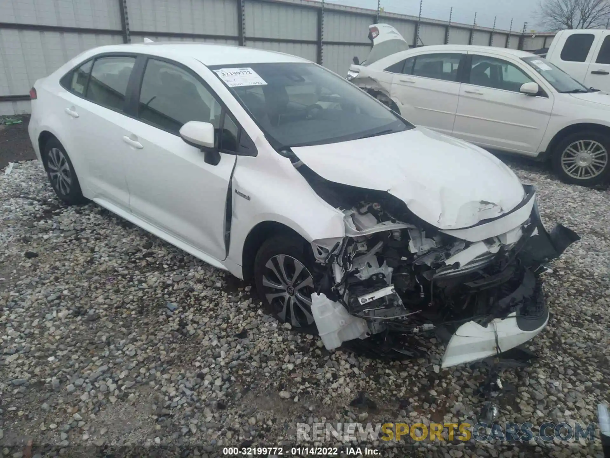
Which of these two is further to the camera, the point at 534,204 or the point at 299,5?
the point at 299,5

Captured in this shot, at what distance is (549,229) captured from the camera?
15.0 ft

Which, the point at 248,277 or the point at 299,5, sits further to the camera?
the point at 299,5

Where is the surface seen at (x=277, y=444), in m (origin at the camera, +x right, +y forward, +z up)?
(-0.14, 2.25, -1.10)

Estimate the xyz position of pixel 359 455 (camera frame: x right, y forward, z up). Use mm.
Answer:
(275, 2201, -1135)

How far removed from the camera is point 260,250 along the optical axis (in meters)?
2.94

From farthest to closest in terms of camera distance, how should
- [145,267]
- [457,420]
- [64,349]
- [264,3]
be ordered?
[264,3] > [145,267] > [64,349] > [457,420]

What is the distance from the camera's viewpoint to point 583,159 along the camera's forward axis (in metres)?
6.00

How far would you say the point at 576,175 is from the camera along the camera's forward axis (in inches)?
241

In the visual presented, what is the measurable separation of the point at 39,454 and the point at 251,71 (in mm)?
2755

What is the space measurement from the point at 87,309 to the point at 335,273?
191cm

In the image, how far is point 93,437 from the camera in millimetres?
2240

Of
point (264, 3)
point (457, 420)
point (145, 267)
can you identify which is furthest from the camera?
point (264, 3)

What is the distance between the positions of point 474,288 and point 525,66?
514 centimetres

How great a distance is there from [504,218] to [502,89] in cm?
466

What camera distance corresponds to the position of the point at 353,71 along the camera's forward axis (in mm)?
7836

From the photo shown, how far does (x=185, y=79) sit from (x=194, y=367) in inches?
81.9

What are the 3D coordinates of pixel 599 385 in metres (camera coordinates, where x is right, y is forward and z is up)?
(1.76, 2.63, -0.94)

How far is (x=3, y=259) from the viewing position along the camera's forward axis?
12.4 ft

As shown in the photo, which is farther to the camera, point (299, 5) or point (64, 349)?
point (299, 5)

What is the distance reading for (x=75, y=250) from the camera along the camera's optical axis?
3977 millimetres

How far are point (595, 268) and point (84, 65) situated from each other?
510 centimetres

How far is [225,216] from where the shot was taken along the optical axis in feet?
9.85
